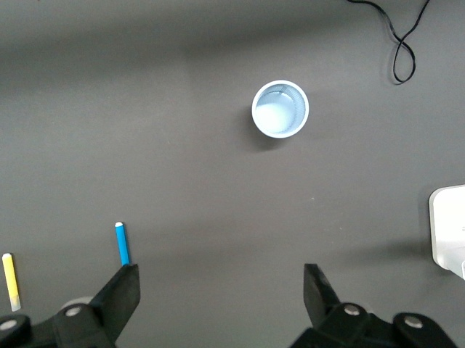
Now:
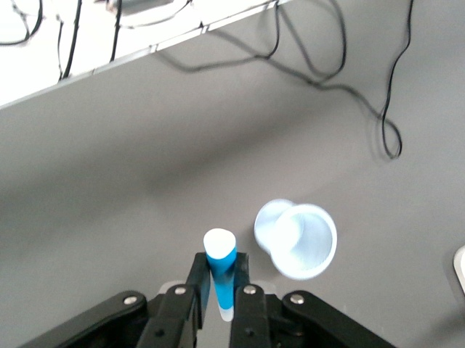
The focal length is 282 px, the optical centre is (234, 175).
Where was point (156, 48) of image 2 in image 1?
out of view
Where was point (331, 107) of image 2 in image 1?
[353, 21]
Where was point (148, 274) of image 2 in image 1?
[167, 117]
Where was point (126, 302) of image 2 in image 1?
on the gripper
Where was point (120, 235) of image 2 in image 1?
[155, 83]
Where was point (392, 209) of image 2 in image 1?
[384, 129]
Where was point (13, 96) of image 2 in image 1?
out of view
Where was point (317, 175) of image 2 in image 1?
[321, 79]
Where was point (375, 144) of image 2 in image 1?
[386, 65]
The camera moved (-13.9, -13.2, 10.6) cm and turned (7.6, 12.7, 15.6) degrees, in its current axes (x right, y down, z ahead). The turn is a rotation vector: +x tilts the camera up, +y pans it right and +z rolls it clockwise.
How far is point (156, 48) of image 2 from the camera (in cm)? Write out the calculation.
Same point in image 1: out of view, so can't triangulate
Depth ≈ 41.6 cm
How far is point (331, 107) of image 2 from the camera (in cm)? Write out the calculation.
Same point in image 1: (353, 21)
Lens distortion: small
Without the rotation = (353, 21) rotated by (-7.6, -12.7, -15.6) degrees = (245, 57)
Disparity in x = 245 − 331 = -86 px
Pixels from centre = 245 − 234 = 11 px
Depth = (focal length × move right − pixels from centre × move ahead) ÷ disparity = (282 × (-13.9) − 11 × 10.6) ÷ (-86) = (-3919.8 − 116.6) ÷ (-86) = -4036.4 ÷ (-86) = 46.9 cm
